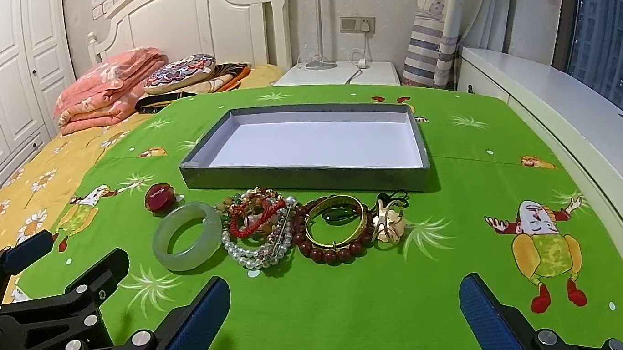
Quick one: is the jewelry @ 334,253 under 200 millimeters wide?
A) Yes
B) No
A)

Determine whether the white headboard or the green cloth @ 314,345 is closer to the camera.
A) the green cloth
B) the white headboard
A)

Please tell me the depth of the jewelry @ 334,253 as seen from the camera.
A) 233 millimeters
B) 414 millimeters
A)

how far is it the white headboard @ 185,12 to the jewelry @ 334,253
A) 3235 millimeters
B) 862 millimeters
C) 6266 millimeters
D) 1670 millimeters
D)

